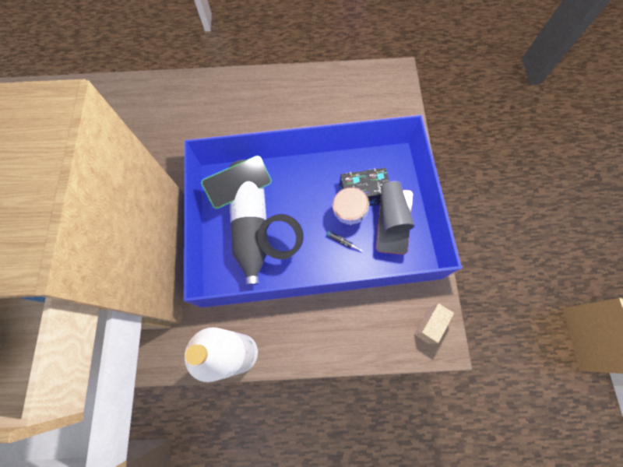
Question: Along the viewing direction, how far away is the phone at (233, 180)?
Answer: The phone at (233, 180) appears at a camera distance of 33 inches.

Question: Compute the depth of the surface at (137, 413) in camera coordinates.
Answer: Along the camera's viewing axis, the surface at (137, 413) is 62 inches out.

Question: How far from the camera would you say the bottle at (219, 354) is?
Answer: The range from the camera to the bottle at (219, 354) is 22 inches.

